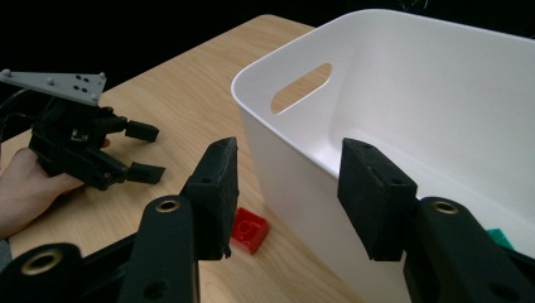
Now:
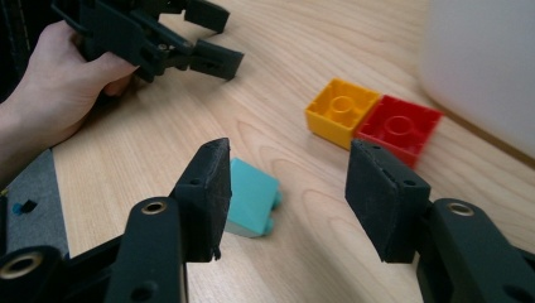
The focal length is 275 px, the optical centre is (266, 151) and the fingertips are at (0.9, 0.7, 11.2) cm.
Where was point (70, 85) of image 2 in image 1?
[34, 195]
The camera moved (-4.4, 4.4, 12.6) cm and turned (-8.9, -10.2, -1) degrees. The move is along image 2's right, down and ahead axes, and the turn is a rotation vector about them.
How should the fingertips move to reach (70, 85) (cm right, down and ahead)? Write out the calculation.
Match in image 1: (34, 195)
Lens distortion: small
Without the rotation = (34, 195) rotated by (8.9, 10.2, 1) degrees = (109, 146)
Parallax in y = 146 − 85 = 61 px
Pixels from centre = 146 − 151 = -5 px
Depth = (focal length × move down − pixels from centre × move ahead) ÷ parallax = (275 × 4.4 − (-5) × 12.6) ÷ 61 = (1210 − (-63)) ÷ 61 = 1273 ÷ 61 = 20.9 cm
Right of the camera ≈ -15.1 cm
Down from the camera ≈ -5.0 cm
Offset = (right, down, depth) − fingertips = (-15.1, -5.0, 20.9) − (0.9, 0.7, 11.2) = (-16.0, -5.7, 9.7) cm
Between the fingers? no
